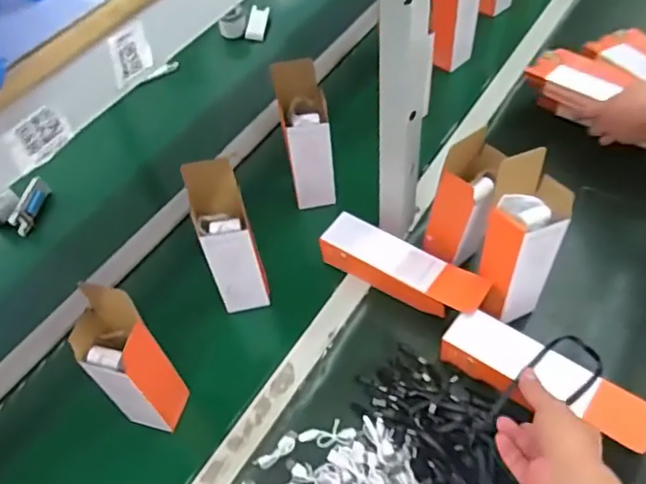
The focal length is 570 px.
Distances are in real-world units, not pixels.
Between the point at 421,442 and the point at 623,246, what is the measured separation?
0.412 m

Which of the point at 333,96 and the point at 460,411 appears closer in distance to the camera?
the point at 460,411

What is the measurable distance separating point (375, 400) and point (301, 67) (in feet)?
1.524

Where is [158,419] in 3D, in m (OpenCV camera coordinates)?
(-0.203, 0.220, 0.702)

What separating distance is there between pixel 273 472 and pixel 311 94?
0.508m

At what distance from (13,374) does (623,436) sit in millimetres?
787

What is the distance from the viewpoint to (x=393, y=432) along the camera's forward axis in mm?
692

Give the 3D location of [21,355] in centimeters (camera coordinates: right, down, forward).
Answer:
(-43.2, 16.3, 81.1)

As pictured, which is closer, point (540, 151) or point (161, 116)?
point (540, 151)

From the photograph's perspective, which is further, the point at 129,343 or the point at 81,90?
the point at 129,343

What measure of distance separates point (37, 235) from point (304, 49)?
69.1 cm

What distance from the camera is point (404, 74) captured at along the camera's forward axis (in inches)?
25.37

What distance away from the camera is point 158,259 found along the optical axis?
92.2 centimetres

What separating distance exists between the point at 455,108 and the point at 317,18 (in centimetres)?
37.4

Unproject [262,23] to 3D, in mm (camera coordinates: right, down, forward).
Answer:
(-135, -485, 1256)

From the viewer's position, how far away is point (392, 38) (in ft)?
1.985

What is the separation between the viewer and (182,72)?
1.238 metres

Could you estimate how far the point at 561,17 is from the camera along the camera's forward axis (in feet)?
3.767

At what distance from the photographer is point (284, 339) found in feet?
3.172

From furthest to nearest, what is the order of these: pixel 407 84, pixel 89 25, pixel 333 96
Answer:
pixel 333 96, pixel 407 84, pixel 89 25

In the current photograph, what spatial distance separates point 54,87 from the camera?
0.319m

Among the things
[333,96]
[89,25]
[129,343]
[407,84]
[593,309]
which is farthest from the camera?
[333,96]

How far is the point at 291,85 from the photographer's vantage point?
80.0 centimetres
